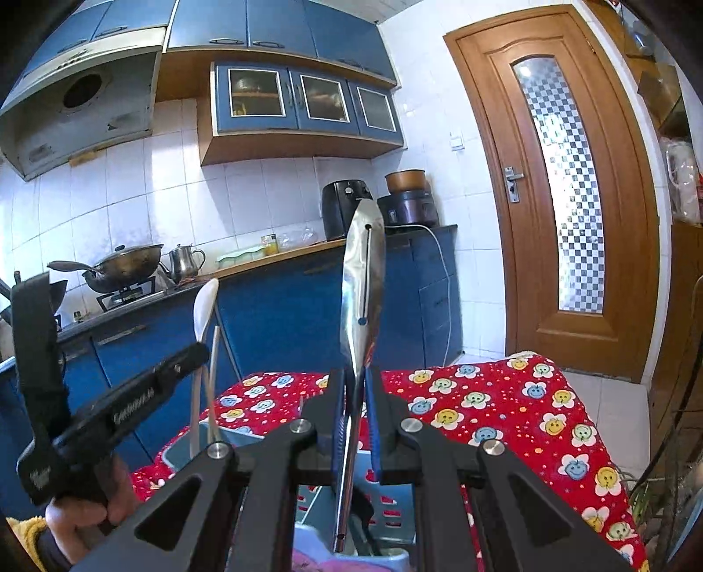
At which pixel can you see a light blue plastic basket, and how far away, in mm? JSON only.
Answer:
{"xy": [184, 449], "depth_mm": 174}

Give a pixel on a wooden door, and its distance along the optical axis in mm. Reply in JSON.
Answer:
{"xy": [567, 198], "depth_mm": 868}

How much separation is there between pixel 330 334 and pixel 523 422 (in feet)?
2.400

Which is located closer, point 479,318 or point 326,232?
point 326,232

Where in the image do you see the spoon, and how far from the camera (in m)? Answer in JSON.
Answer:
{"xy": [205, 308], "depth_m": 0.205}

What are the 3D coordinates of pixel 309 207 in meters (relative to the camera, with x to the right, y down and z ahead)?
(-0.232, -0.531, 1.385)

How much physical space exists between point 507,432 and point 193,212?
1.303 meters

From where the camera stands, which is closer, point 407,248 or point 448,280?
point 407,248

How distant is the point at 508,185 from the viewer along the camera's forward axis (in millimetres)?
1066

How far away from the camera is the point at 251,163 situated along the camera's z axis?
45.46 inches

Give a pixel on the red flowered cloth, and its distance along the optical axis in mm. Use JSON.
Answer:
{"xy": [505, 405], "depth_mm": 285}

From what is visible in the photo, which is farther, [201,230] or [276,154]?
[276,154]

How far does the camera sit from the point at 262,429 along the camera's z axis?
0.340 metres

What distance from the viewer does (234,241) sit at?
115.2 cm

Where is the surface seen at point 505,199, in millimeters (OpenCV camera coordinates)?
(756, -527, 1106)

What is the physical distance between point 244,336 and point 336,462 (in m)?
0.724

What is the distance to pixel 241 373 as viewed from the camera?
724mm

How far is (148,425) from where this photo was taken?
539 mm

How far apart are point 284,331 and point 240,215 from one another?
69.6cm

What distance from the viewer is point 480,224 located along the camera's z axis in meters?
1.260

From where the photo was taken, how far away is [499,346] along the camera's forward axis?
4.543 feet
